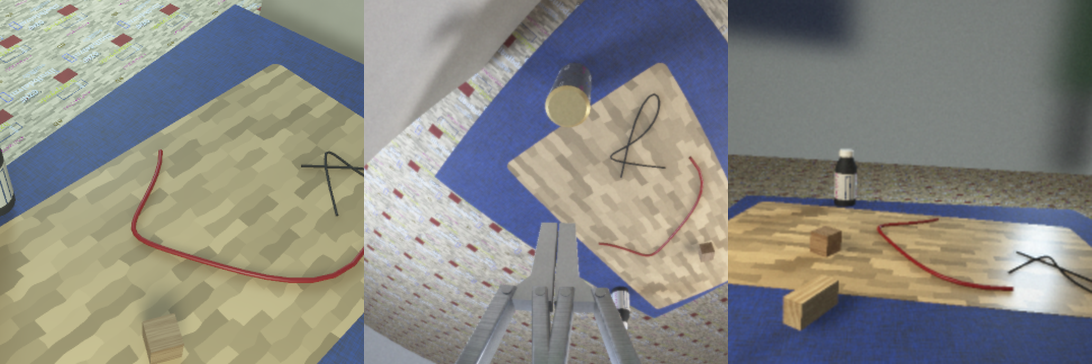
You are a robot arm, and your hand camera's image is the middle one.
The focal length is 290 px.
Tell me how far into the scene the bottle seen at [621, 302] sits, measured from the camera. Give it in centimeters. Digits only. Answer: 69.0
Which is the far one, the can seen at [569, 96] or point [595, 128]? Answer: point [595, 128]
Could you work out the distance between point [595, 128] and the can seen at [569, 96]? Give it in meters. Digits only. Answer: 0.171
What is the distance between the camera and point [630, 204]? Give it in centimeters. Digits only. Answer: 56.3
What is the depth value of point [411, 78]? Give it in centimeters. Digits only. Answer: 40.6
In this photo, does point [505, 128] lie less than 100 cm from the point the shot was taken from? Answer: Yes.
